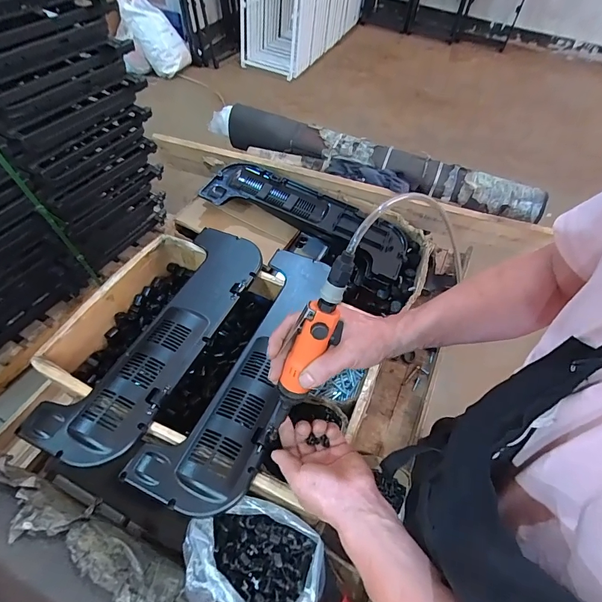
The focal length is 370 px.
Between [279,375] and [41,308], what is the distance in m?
1.552

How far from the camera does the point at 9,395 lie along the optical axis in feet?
5.090

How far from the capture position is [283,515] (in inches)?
20.59

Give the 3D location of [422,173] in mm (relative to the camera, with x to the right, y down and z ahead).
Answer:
(328, -347, 982)

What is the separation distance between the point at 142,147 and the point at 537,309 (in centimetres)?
169.5

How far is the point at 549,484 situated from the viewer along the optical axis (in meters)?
0.275

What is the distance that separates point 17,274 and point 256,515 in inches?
60.30

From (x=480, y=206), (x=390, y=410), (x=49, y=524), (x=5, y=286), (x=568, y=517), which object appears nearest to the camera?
(x=568, y=517)

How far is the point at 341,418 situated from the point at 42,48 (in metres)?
1.284

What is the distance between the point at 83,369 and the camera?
2.307ft

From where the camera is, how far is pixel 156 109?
96.10 inches

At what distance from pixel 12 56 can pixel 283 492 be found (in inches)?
50.90

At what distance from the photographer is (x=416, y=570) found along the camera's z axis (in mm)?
375

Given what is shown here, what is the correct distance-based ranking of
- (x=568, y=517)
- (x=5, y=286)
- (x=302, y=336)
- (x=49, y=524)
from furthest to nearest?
(x=5, y=286), (x=49, y=524), (x=302, y=336), (x=568, y=517)

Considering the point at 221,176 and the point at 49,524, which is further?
the point at 221,176

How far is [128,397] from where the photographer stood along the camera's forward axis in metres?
0.581

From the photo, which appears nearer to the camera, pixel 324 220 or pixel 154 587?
pixel 154 587

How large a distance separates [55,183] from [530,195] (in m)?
1.492

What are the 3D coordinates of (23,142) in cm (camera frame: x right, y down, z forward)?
(-84.2, -48.5, 113.7)

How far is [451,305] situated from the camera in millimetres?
454

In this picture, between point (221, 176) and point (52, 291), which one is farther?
point (52, 291)

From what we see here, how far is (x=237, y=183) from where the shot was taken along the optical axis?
35.17 inches

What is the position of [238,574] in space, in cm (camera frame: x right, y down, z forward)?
(-8.2, 35.6, 51.6)
